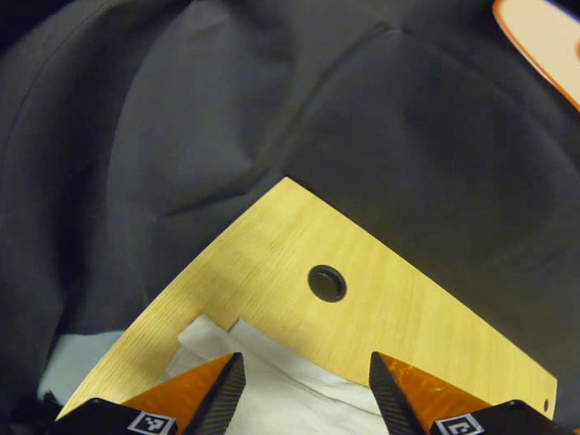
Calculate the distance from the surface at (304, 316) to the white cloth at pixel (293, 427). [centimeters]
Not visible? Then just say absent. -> approx. 14.3 cm
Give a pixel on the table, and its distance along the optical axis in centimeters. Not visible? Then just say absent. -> (358, 294), 32.8 cm
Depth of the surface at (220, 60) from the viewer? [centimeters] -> approx. 23.8 cm
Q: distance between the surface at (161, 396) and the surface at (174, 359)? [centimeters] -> approx. 13.6 cm
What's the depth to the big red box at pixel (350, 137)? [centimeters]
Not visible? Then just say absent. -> absent
